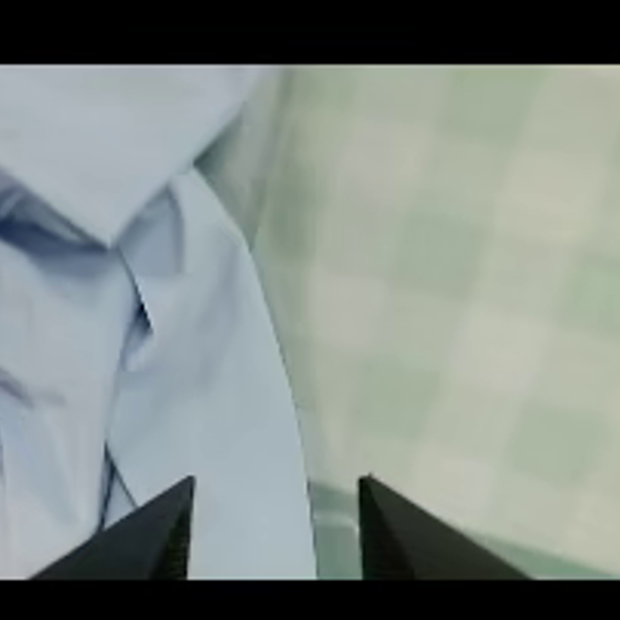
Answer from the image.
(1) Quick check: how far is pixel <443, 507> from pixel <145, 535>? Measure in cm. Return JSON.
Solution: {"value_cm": 23.9}
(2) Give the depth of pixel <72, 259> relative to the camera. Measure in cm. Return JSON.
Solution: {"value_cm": 33.9}
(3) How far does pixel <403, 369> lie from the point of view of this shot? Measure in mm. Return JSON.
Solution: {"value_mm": 351}
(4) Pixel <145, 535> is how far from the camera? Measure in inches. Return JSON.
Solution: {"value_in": 5.8}
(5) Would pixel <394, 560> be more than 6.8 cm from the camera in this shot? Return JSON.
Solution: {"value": true}
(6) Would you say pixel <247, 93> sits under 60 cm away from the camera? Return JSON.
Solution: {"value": true}
